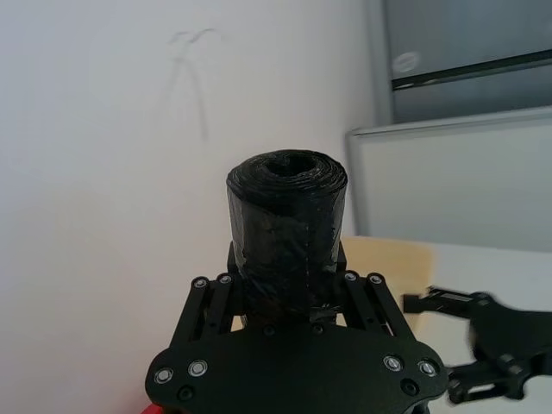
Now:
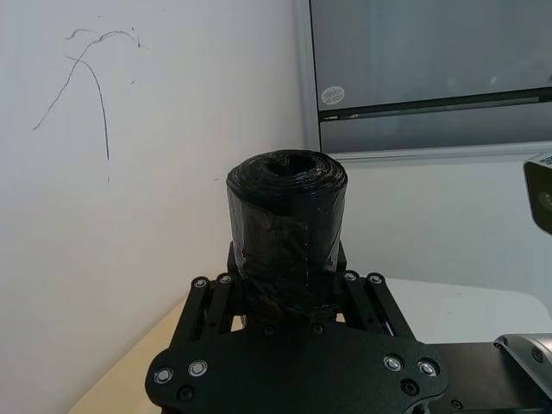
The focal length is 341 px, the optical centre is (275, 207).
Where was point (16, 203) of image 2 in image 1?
[143, 182]
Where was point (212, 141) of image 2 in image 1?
[288, 119]
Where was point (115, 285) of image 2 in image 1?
[214, 249]
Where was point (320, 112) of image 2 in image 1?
[392, 81]
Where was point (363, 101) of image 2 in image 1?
[440, 65]
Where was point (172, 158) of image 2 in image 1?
[254, 138]
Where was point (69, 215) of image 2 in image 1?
[178, 190]
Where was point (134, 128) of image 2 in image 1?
[223, 114]
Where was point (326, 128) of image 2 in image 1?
[400, 97]
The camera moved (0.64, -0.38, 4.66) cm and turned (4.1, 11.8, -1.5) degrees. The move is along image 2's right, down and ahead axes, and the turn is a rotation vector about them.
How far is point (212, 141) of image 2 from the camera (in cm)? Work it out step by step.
Match in image 1: (288, 119)
Lens distortion: small
With the camera's turn undone = (288, 119) rotated by (-4.1, -11.8, 1.5) degrees = (220, 143)
Parallax in x = 220 - 212 = 8 px, too small to triangulate
Depth by eye ≈ 59.7 cm
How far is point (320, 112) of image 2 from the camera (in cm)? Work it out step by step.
Match in image 1: (392, 81)
Lens distortion: small
With the camera's turn undone = (392, 81) rotated by (-4.1, -11.8, 1.5) degrees = (319, 115)
Parallax in y = 115 - 112 = 3 px, too small to triangulate
Depth by eye ≈ 114.6 cm
